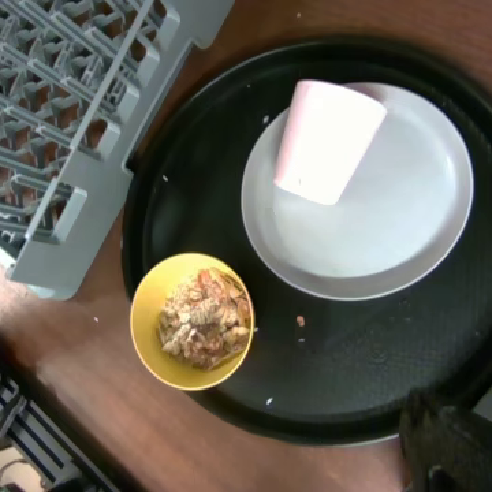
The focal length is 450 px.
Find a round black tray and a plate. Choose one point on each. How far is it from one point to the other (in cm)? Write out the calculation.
Round black tray: pixel (320, 384), depth ≈ 38.7 cm
Plate: pixel (357, 248), depth ≈ 38.5 cm
Difference in the image plane ≈ 12.4 cm
Depth difference = 38.7 − 38.5 = 0.2 cm
Distance = √(difference in the image plane² + depth difference²) = √(12.4² + 0.2²) = 12.4 cm
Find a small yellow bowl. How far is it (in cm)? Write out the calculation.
Pixel: (183, 376)
Edge pixels: (192, 253), (192, 390)
Apparent size = 390 − 253 = 137 px
Physical size ≈ 12.5 cm
Depth = focal length × physical size ÷ apparent size = 450 × 12.5 ÷ 137 = 41.1 cm
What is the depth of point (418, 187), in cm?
36.9
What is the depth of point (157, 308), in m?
0.439
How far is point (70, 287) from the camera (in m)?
0.497
